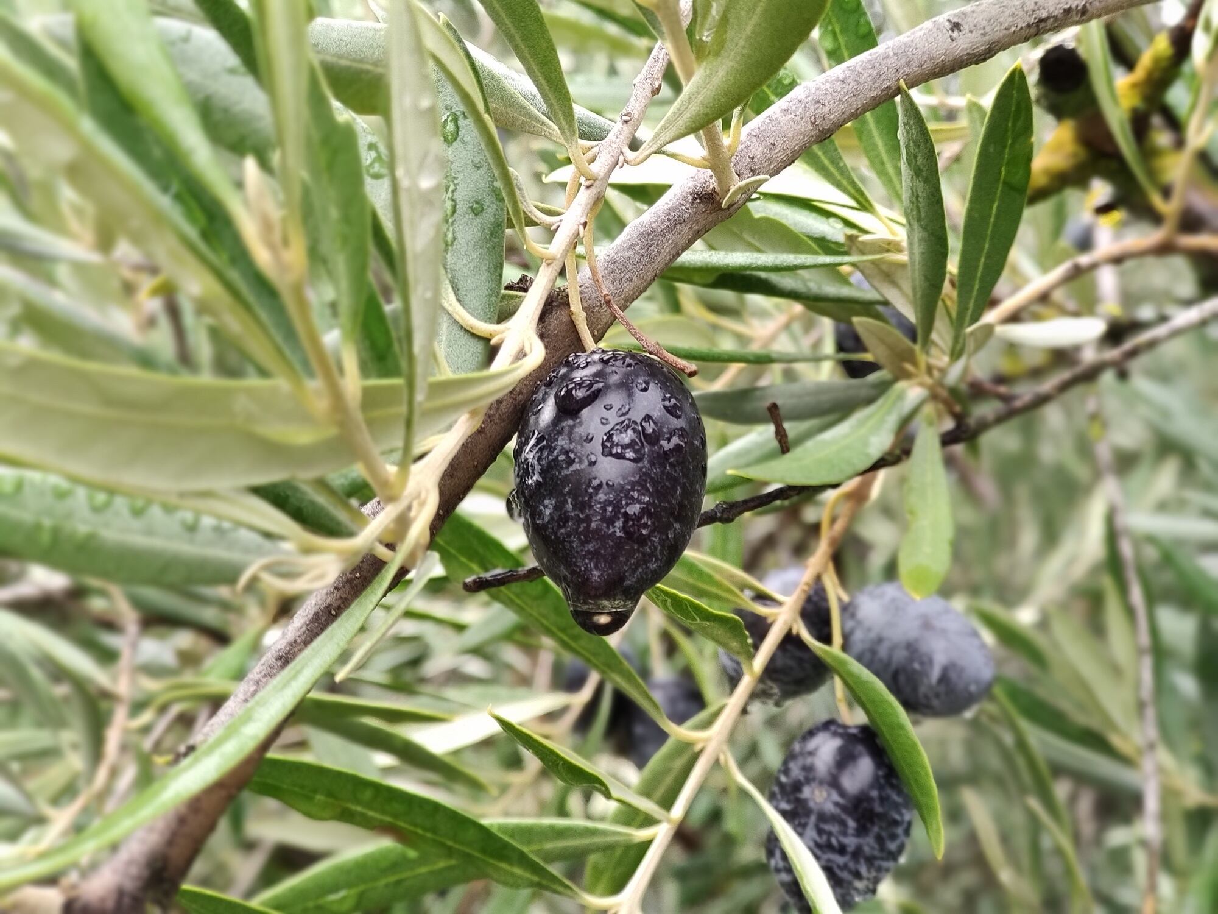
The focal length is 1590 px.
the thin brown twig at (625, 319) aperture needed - 1 millimetre
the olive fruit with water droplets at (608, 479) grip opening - 16 millimetres
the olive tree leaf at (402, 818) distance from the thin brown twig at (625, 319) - 55 millimetres
